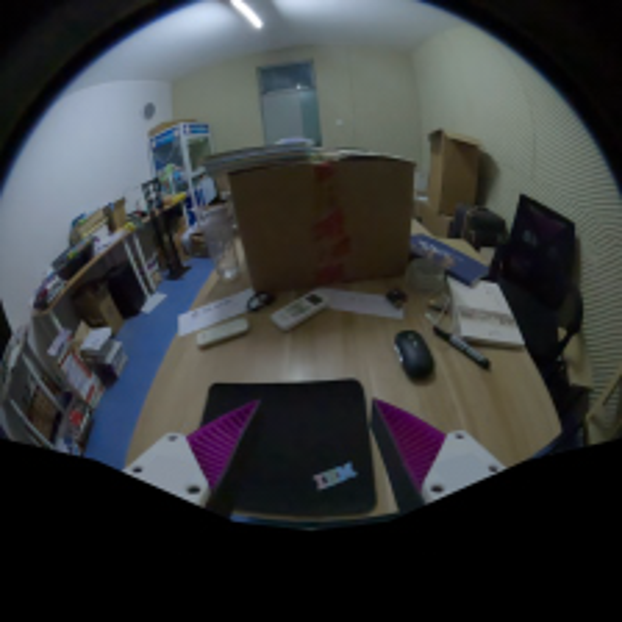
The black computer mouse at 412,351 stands 1.4 inches high.
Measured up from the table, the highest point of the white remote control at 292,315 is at 0.7 inches.
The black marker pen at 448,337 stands 0.6 inches high.
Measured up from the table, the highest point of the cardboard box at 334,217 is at 11.6 inches.
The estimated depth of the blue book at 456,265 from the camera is 23.4 inches.
